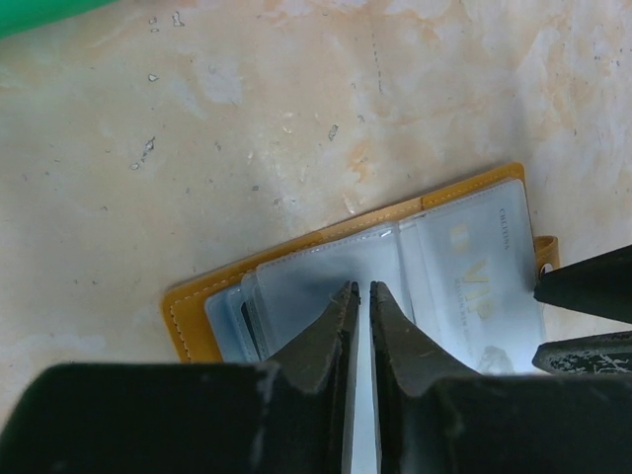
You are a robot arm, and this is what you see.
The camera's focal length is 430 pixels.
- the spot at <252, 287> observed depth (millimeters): 141
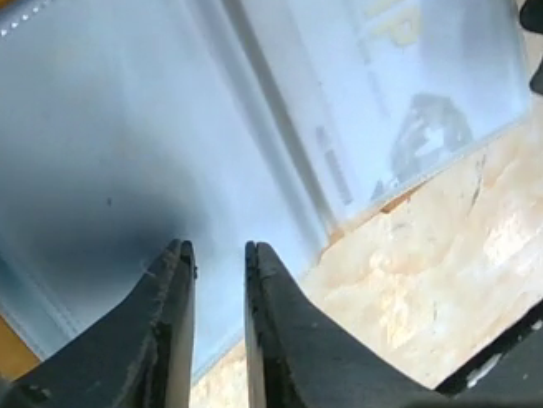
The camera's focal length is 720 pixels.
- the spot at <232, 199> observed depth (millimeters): 158
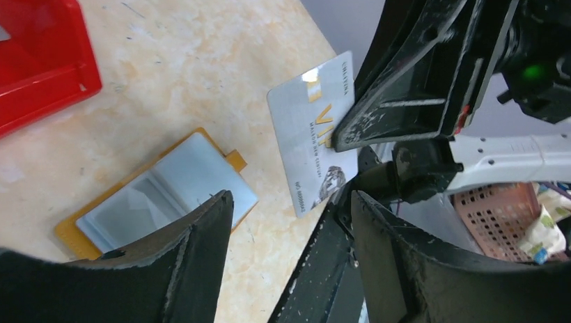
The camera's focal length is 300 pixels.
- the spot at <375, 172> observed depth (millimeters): 462
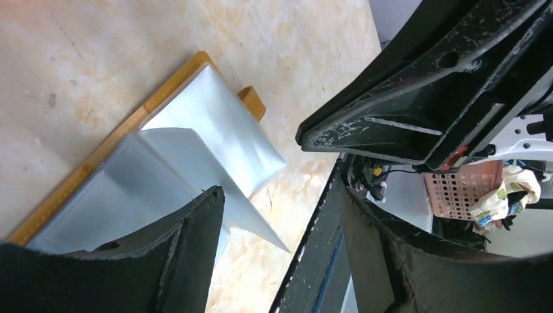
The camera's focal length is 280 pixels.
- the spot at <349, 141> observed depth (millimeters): 158
